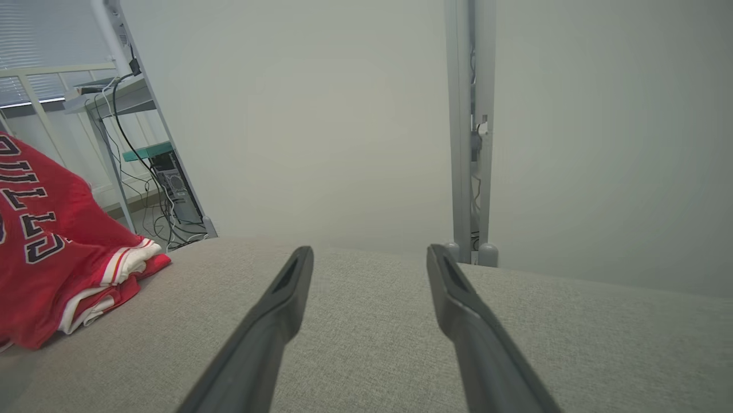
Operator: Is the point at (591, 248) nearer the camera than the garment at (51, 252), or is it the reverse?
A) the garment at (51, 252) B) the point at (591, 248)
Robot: A
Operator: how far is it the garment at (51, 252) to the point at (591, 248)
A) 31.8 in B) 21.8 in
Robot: A
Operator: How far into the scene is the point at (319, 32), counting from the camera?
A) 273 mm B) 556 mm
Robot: B
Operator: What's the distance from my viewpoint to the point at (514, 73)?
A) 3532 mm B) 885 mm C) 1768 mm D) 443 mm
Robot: D
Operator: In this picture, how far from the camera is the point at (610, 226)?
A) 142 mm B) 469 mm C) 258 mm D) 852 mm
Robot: B
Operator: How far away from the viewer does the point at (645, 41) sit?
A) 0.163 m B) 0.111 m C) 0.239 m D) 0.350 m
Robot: D
